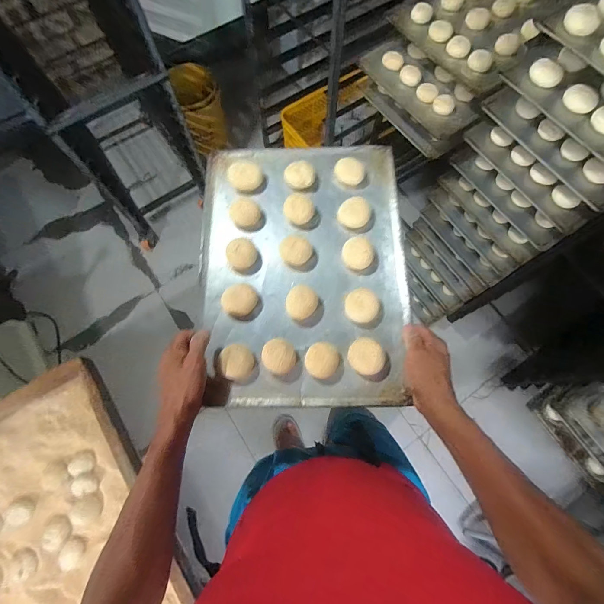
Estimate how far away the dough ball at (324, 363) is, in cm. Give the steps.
Edge pixels: (322, 341), (322, 380)
Physical size: about 5.8 cm
Apparent size = 380 - 341 = 39 px
Focal length: about 310 px
Depth = focal length * physical size / apparent size = 310 * 5.8 / 39 = 46.1 cm
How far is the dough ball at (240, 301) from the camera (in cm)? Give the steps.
Edge pixels: (220, 301), (259, 301)
Physical size: about 6.2 cm
Apparent size = 259 - 220 = 39 px
Depth = focal length * physical size / apparent size = 310 * 6.2 / 39 = 49.3 cm
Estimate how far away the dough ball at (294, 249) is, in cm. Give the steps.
Edge pixels: (279, 251), (313, 251)
Physical size: about 5.6 cm
Apparent size = 313 - 279 = 34 px
Depth = focal length * physical size / apparent size = 310 * 5.6 / 34 = 51.1 cm
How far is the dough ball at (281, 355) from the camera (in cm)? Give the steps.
Edge pixels: (279, 338), (279, 376)
Physical size: about 5.6 cm
Apparent size = 376 - 338 = 38 px
Depth = focal length * physical size / apparent size = 310 * 5.6 / 38 = 45.7 cm
